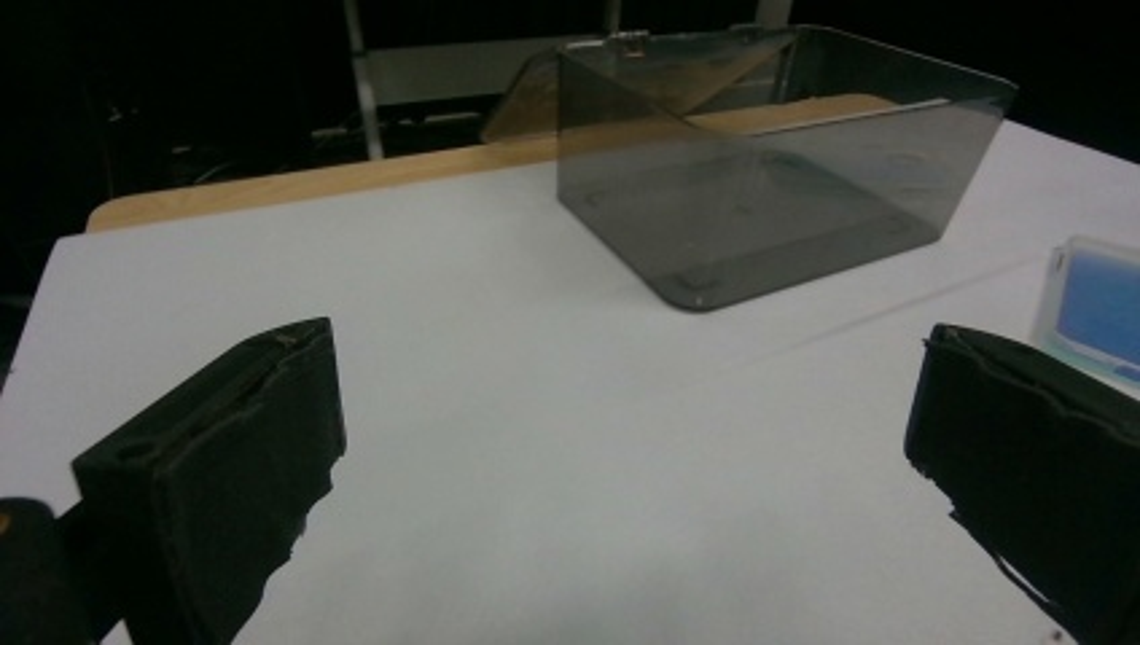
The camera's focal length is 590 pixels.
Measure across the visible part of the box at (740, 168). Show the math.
Physical span ≈ 25.9 cm
Edges: (557, 175), (978, 159)
Span in the image = sqrt((978 - 557)^2 + (175 - 159)^2) = 421 px
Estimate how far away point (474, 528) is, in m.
0.210
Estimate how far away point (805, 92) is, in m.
0.463
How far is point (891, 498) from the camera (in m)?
0.227
